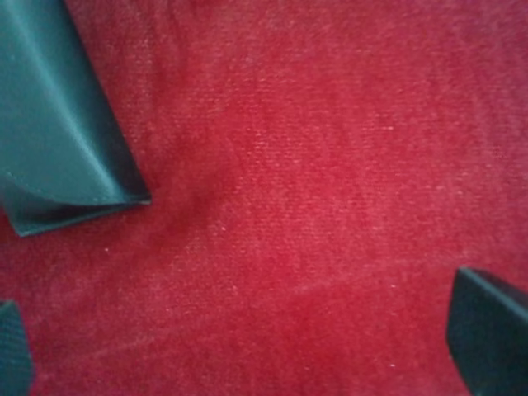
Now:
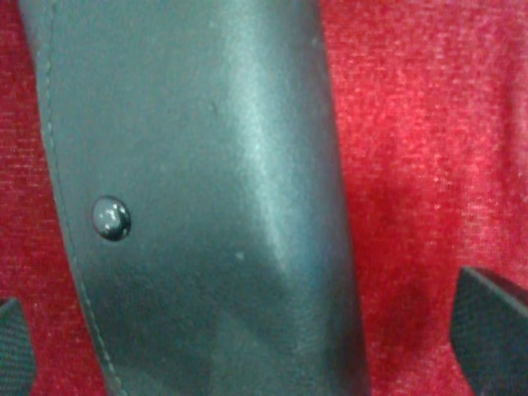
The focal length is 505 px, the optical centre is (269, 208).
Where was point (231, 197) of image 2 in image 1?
[5, 32]
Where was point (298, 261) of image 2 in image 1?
[45, 57]
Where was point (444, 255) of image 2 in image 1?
[158, 68]
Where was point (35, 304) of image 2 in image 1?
out of view
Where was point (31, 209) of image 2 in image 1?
out of view
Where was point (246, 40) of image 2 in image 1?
out of view
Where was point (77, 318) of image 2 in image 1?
out of view
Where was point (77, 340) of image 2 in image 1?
out of view
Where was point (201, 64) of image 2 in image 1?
out of view
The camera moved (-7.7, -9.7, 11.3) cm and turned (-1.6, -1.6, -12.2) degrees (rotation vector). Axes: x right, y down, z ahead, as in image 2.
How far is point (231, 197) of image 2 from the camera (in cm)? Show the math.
Same point in image 1: (5, 32)
Lens distortion: small
Corrected for the turn = (5, 32) rotated by (1.6, 1.6, 12.2) degrees = (64, -32)
Disparity in y = -32 - 197 = -229 px
Pixels from centre = -32 - 208 = -240 px
Depth = (focal length × move down - pixels from centre × move ahead) / disparity = (505 × (-9.7) - (-240) × 11.3) / (-229) = (-4898.5 - (-2712)) / (-229) = -2186.5 / (-229) = 9.5 cm
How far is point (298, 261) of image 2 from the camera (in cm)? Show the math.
Same point in image 1: (45, 57)
Lens distortion: small
Corrected for the turn = (45, 57) rotated by (1.6, 1.6, 12.2) degrees = (98, 1)
Disparity in y = 1 - 261 = -260 px
Pixels from centre = 1 - 208 = -207 px
Depth = (focal length × move down - pixels from centre × move ahead) / disparity = (505 × (-9.7) - (-207) × 11.3) / (-260) = (-4898.5 - (-2339.1)) / (-260) = -2559.4 / (-260) = 9.8 cm
